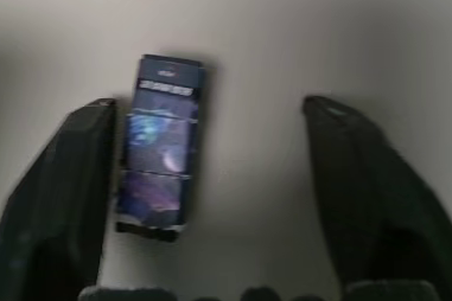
<question>For this image, determine the depth of the tiny dark block. A rough figure will do.</question>
<answer>Roughly 4 inches.</answer>
